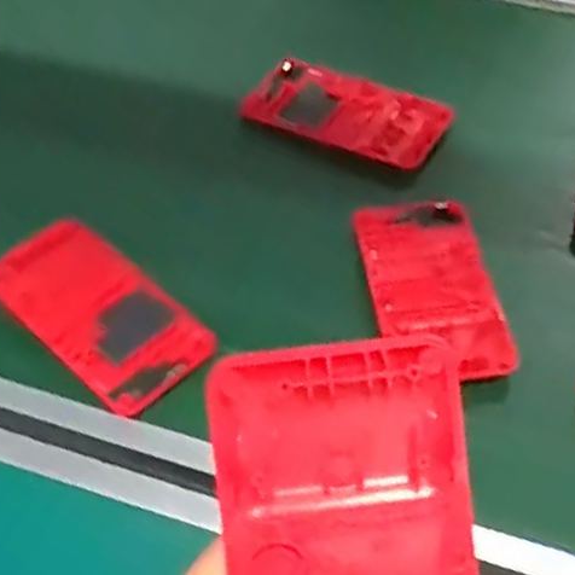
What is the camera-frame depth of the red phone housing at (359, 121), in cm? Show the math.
Edges: (258, 85), (438, 142)
True size across the line of sight ≈ 11.7 cm
Apparent size = sqrt((438 - 258)^2 + (142 - 85)^2) = 189 px
Focal length ≈ 930 px
Distance from the camera = focal length * true size / apparent size = 930 * 11.7 / 189 = 57.6 cm
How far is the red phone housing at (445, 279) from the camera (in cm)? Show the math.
Edges: (406, 204), (465, 381)
True size across the line of sight ≈ 9.6 cm
Apparent size = sqrt((465 - 406)^2 + (381 - 204)^2) = 187 px
Distance from the camera = focal length * true size / apparent size = 930 * 9.6 / 187 = 47.7 cm
